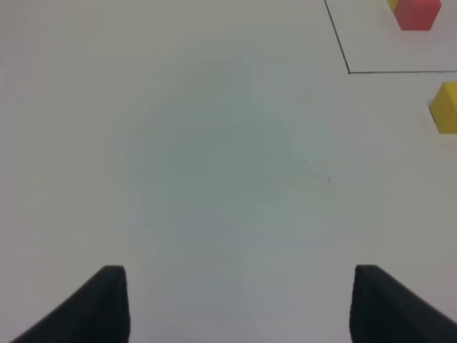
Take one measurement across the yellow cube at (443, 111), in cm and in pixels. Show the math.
True size: about 5.2 cm
Edge pixels: (443, 83), (443, 133)
Apparent size = 133 - 83 = 50 px
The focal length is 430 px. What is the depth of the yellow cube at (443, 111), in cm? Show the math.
Distance = focal length * true size / apparent size = 430 * 5.2 / 50 = 44.7 cm
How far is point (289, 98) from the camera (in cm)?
48.2
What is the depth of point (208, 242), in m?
0.38
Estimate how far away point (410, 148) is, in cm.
44.6
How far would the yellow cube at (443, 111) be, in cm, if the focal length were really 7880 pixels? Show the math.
Distance = focal length * true size / apparent size = 7880 * 5.2 / 50 = 819.5 cm
